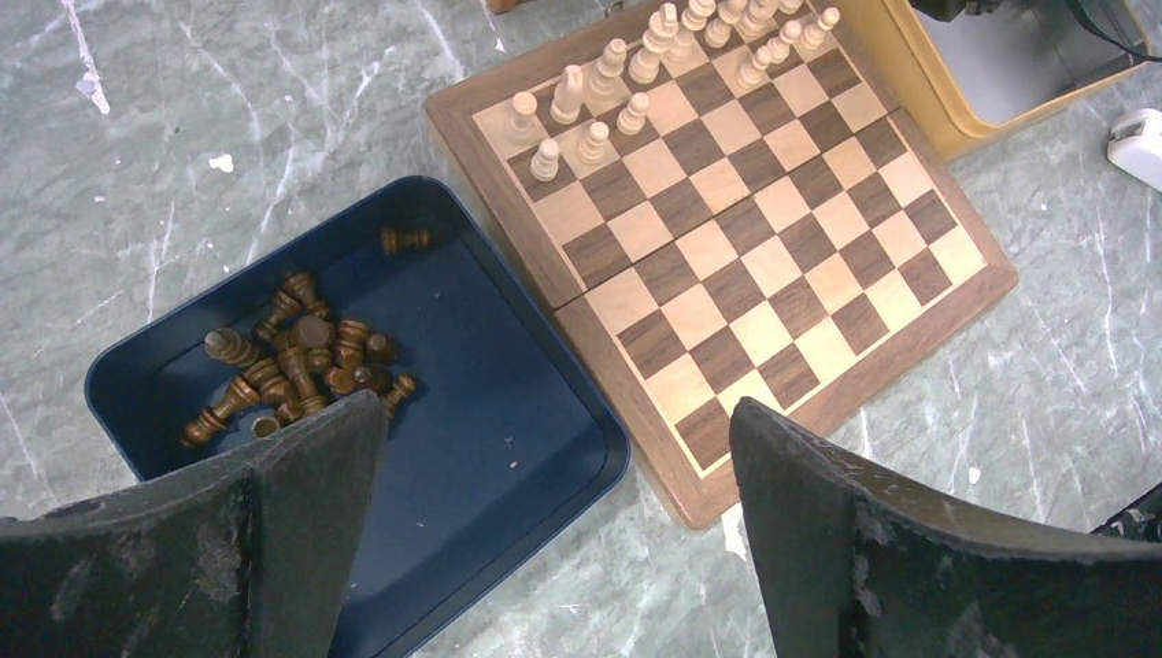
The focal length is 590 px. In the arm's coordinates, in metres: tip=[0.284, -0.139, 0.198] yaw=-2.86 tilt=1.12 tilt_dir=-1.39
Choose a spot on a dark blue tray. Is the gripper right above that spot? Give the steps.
Dark blue tray: pixel (506, 444)
Going straight down, the gripper lands at: (500, 438)
Gap right in the picture ~ 0.003 m
Gap up in the picture ~ -0.004 m
Picture right, in the arm's axes = (cos(yaw), sin(yaw)) = (cos(-2.86), sin(-2.86)) = (-0.961, -0.278)
Picture up, in the arm's axes = (-sin(yaw), cos(yaw)) = (0.278, -0.961)
Move = gap right * picture right + gap up * picture up = 0.003 * (-0.961, -0.278) + (-0.004) * (0.278, -0.961) = (-0.004, 0.003) m
Target = tip + move = (0.284, -0.139) + (-0.004, 0.003) = (0.280, -0.136) m
Length of the move = sqrt((-0.004)**2 + 0.003**2) = 0.005 m
Lined up (within 0.02 m)? 0.005 < 0.02, so yes
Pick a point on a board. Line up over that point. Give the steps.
Board: pixel (763, 257)
Going straight down, the gripper lands at: (500, 438)
Gap right in the picture ~ 0.154 m
Gap up in the picture ~ 0.111 m
Picture right, in the arm's axes = (cos(yaw), sin(yaw)) = (cos(-2.86), sin(-2.86)) = (-0.961, -0.278)
Picture up, in the arm's axes = (-sin(yaw), cos(yaw)) = (0.278, -0.961)
Move = gap right * picture right + gap up * picture up = 0.154 * (-0.961, -0.278) + 0.111 * (0.278, -0.961) = (-0.117, -0.149) m
Target = tip + move = (0.284, -0.139) + (-0.117, -0.149) = (0.167, -0.288) m
Length of the move = sqrt((-0.117)**2 + (-0.149)**2) = 0.189 m
Lined up before moving (within 0.02 m)? 0.189 >= 0.02, so no
